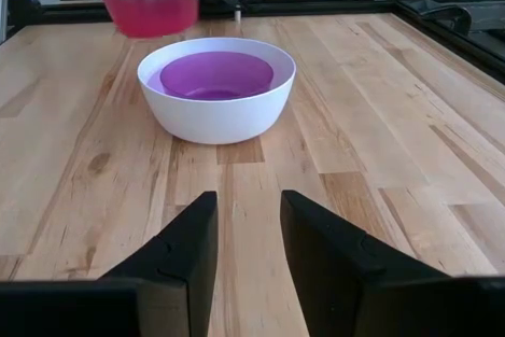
Increasing the gripper's distance from the purple bowl at (216, 76) requires a lateral move to the right.
Direction to move the gripper sideways, away from the white bowl at (216, 111): right.
